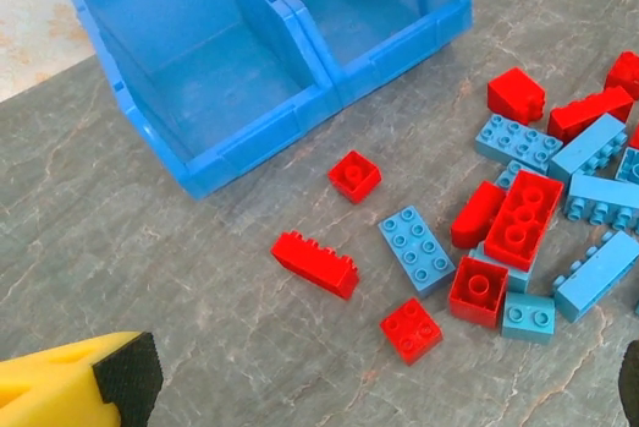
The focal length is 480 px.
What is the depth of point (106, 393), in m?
0.076
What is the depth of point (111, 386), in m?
0.077
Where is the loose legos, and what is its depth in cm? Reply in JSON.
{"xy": [527, 218], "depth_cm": 32.6}
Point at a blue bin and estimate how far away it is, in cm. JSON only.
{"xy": [233, 157], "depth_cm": 40.4}
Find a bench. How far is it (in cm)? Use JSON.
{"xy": [183, 299], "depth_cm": 39.0}
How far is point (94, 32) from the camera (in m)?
0.416
